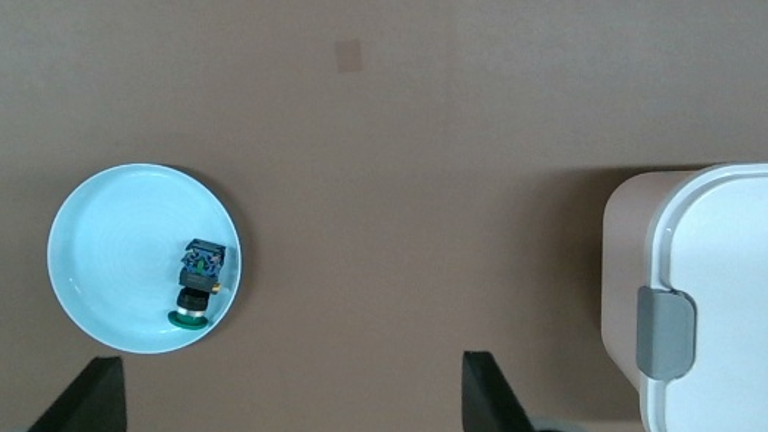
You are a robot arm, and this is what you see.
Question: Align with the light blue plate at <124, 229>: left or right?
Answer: Left.

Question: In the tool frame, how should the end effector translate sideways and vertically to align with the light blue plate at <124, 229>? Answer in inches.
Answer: Left by 7.6 in, down by 2.0 in.

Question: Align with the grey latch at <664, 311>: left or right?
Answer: Right.

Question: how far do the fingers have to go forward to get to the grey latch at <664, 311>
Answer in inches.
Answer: 9.0 in.

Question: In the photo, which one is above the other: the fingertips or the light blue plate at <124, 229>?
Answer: The light blue plate at <124, 229>.

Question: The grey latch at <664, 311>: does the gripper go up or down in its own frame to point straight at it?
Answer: Down.

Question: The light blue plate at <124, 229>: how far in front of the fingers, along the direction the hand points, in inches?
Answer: 15.2 in.

